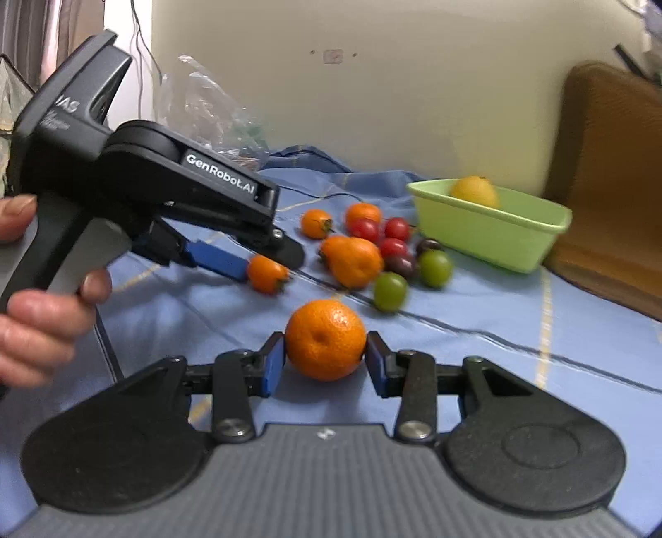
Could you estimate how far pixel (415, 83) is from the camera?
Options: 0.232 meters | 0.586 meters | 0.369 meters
0.369 meters
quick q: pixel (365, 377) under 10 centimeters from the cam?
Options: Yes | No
No
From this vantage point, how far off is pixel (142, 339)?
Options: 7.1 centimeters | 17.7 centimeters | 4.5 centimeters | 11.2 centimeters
17.7 centimeters
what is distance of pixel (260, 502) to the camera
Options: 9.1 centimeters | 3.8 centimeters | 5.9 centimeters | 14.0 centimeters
3.8 centimeters
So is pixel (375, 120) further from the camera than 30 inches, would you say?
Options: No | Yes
No
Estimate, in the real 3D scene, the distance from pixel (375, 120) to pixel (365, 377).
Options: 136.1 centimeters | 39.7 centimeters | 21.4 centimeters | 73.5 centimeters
39.7 centimeters
